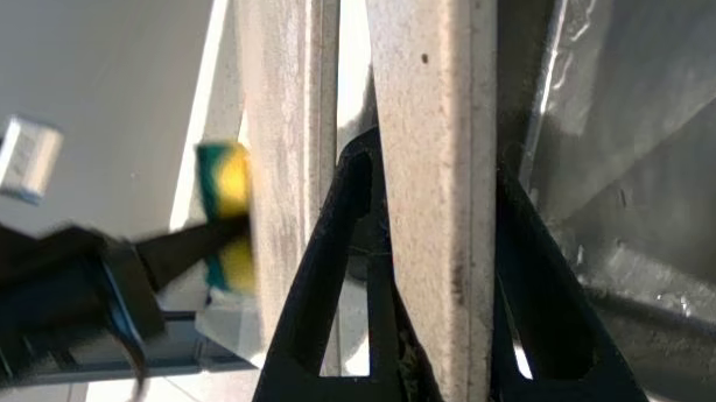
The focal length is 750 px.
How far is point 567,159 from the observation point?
0.70m

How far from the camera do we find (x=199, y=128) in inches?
27.71

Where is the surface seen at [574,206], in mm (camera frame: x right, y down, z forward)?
(197, 4, 694)

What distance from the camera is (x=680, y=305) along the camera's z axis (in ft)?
2.02

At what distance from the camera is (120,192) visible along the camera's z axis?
67.7cm

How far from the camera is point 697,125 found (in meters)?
0.62

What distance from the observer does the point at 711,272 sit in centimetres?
60.1

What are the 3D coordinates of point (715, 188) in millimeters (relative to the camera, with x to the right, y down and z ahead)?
(285, -11, 606)

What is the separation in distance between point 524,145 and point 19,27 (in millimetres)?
466

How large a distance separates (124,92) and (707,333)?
20.61 inches

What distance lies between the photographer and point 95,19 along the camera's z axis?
2.051 ft

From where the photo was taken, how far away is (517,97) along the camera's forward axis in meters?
0.72

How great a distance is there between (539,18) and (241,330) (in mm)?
405

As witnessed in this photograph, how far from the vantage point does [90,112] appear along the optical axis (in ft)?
2.12

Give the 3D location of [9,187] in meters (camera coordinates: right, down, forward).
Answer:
(-0.179, -0.007, 0.381)
